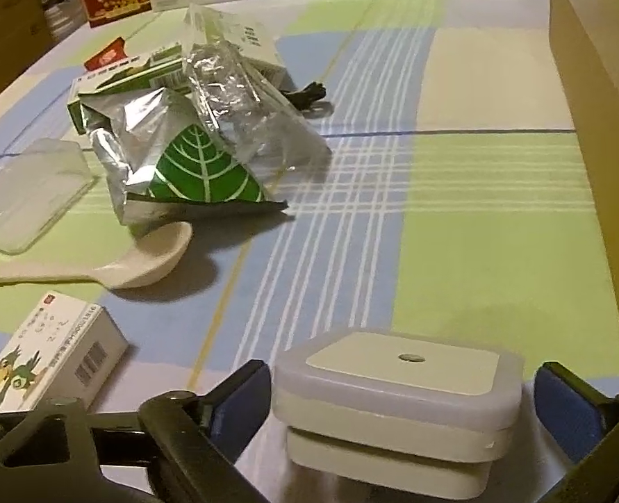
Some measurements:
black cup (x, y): Not in frame.
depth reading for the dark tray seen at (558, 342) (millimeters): Dark tray not visible.
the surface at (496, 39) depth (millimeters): 385
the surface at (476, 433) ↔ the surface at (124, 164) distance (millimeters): 237
